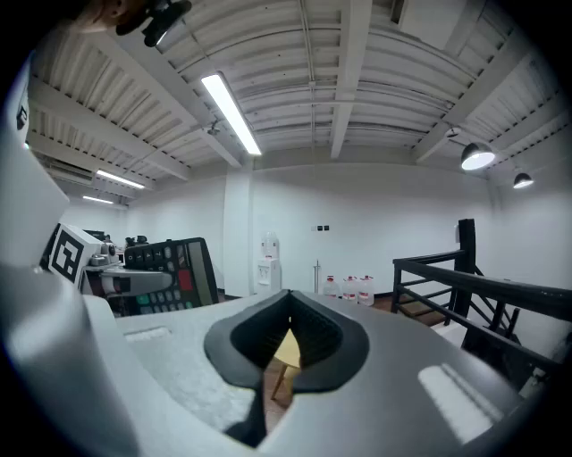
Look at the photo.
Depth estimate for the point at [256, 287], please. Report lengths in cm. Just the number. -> 226.4
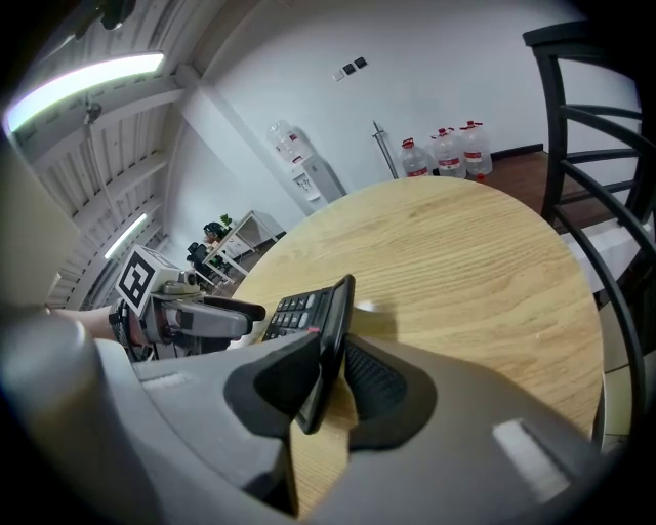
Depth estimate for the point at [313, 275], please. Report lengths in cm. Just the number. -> 24.6
